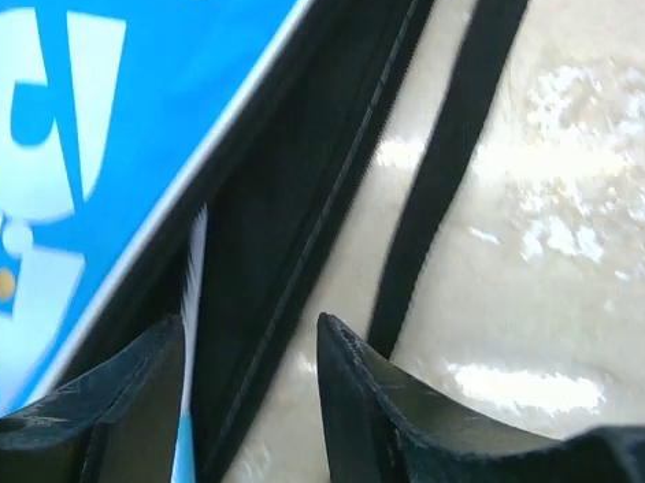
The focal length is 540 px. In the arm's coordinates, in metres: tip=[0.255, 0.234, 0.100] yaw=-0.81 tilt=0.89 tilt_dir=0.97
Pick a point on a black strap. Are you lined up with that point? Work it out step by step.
Black strap: pixel (503, 3)
Spot straight below the gripper: (299, 300)
Gap right in the picture ~ 0.081 m
Gap up in the picture ~ 0.119 m
Picture right, in the arm's axes = (cos(yaw), sin(yaw)) = (cos(-0.81), sin(-0.81)) = (0.689, -0.724)
Picture up, in the arm's axes = (-sin(yaw), cos(yaw)) = (0.724, 0.689)
Move = gap right * picture right + gap up * picture up = 0.081 * (0.689, -0.724) + 0.119 * (0.724, 0.689) = (0.142, 0.023) m
New position = tip + move = (0.255, 0.234) + (0.142, 0.023) = (0.397, 0.257) m
Length of the move = sqrt(0.142**2 + 0.023**2) = 0.144 m
Lined up (within 0.02 m)? 0.144 >= 0.02, so no
